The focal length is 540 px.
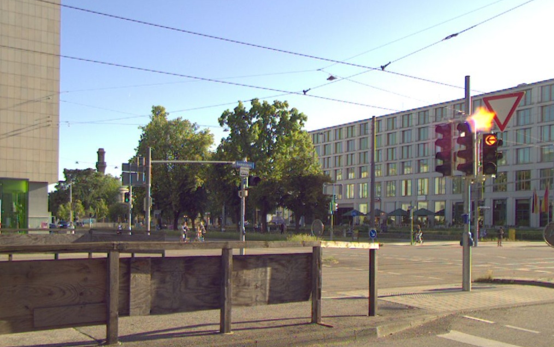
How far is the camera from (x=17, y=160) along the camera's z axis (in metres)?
36.3

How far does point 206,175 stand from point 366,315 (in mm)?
67099

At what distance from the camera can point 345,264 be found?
17.8 metres

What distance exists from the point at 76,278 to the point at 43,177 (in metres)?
35.1

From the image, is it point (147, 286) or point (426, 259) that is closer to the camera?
point (147, 286)

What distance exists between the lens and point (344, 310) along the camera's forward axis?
8112 millimetres

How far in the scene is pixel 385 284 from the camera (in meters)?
12.3

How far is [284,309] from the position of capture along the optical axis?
26.1 ft

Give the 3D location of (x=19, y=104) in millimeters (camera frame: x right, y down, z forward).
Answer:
(-18102, -4700, 36683)

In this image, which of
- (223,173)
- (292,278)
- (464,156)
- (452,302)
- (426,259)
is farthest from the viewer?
(223,173)

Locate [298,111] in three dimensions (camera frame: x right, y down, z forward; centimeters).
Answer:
(243, -735, 6897)

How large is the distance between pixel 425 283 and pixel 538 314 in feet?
11.5

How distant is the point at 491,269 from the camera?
16.9 metres

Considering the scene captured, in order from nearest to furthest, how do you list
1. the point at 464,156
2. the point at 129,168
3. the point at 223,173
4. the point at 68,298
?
the point at 68,298, the point at 464,156, the point at 129,168, the point at 223,173

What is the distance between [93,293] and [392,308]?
477 cm

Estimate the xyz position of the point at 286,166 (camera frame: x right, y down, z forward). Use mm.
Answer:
(917, -725, 59125)

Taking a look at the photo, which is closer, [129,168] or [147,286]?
[147,286]

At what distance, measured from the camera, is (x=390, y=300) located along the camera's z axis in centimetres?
958

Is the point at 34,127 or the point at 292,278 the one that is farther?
the point at 34,127

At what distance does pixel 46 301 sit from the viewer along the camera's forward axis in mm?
5152

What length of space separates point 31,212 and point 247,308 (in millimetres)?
33075

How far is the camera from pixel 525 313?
895 centimetres

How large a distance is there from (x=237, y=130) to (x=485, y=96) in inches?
2213
